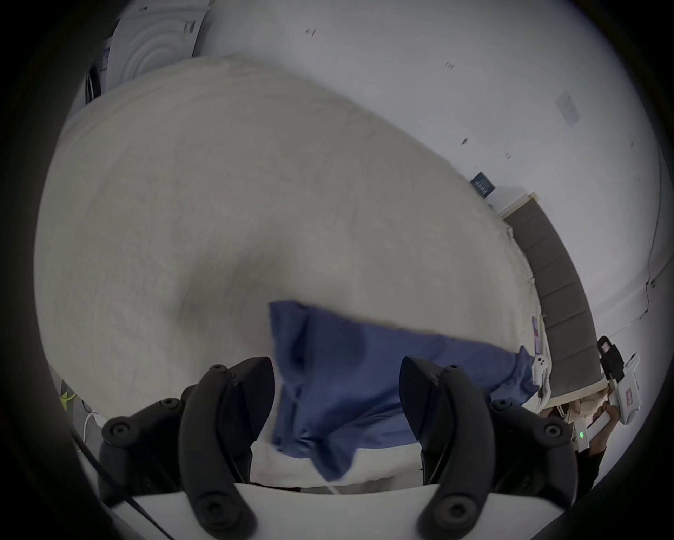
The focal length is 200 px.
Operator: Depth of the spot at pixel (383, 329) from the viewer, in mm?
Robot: 206 millimeters.
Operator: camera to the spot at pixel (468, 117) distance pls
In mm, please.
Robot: 677 millimeters.
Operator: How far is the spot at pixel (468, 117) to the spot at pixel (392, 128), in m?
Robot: 0.481 meters.
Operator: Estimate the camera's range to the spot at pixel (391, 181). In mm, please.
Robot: 381 millimeters.
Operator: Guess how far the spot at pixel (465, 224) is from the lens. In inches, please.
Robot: 20.0 inches.
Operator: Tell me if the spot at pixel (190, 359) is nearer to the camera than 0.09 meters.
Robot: Nope.
